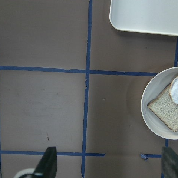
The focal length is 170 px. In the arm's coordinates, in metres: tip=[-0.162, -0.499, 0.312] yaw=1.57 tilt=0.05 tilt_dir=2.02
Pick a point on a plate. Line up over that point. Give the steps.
Plate: at (153, 122)
Where the gripper would land: (94, 99)
Gap right in the image ≈ 0.161 m
Gap up in the image ≈ -0.070 m
Image right, in the arm's axes = (cos(yaw), sin(yaw)) = (cos(1.57), sin(1.57)) = (0.001, 1.000)
Image up, in the arm's axes = (-sin(yaw), cos(yaw)) = (-1.000, 0.001)
Move = gap right * image right + gap up * image up = 0.161 * (0.001, 1.000) + (-0.070) * (-1.000, 0.001) = (0.070, 0.161) m
Goal = tip + move = (-0.162, -0.499) + (0.070, 0.161) = (-0.092, -0.338) m
Length of the move = sqrt(0.070^2 + 0.161^2) = 0.176 m
Lined up to begin with (within 0.02 m)? 0.176 >= 0.02, so no
